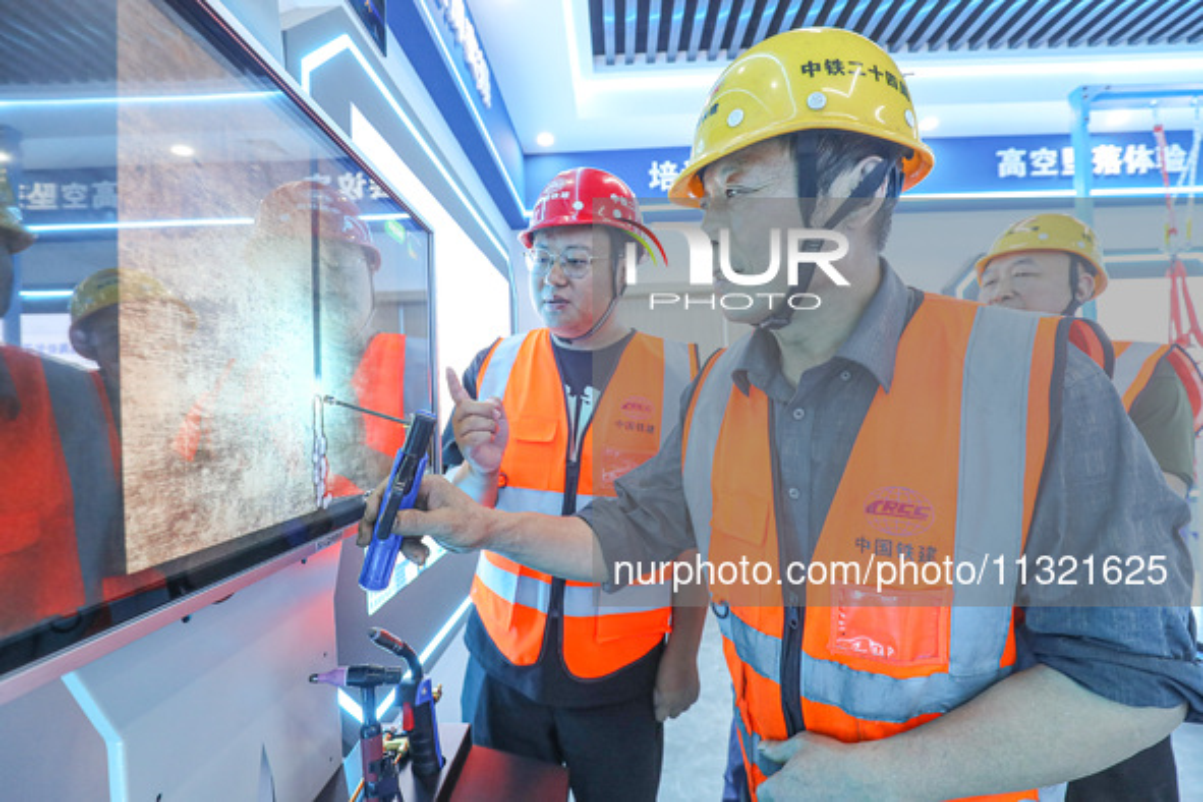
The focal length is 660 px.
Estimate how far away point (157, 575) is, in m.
0.570
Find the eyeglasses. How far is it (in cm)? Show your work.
Pixel: (564, 257)
Edges: (528, 261), (601, 257)
Size in the image = √((601 − 528)² + (261 − 257)²) = 73 px
Physical size ≈ 13.9 cm
Distance = focal length × physical size / size in the image = 660 × 13.9 / 73 = 125.7 cm
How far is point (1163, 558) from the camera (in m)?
0.612
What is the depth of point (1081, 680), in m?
0.626
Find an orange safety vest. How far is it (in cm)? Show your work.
Pixel: (550, 485)
Edges: (570, 672), (636, 334)
Size in the image = √((636 − 570)² + (672 − 334)²) = 344 px
Physical size ≈ 61.0 cm
Distance = focal length × physical size / size in the image = 660 × 61.0 / 344 = 117.0 cm
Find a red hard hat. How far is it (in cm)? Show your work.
Pixel: (589, 206)
Edges: (538, 200), (642, 216)
Size in the image = √((642 − 538)² + (216 − 200)²) = 105 px
Physical size ≈ 20.1 cm
Distance = focal length × physical size / size in the image = 660 × 20.1 / 105 = 126.3 cm
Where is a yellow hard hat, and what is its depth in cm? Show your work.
Pixel: (805, 100)
Edges: (699, 119), (904, 84)
Size in the image = √((904 − 699)² + (119 − 84)²) = 208 px
Physical size ≈ 25.1 cm
Distance = focal length × physical size / size in the image = 660 × 25.1 / 208 = 79.6 cm
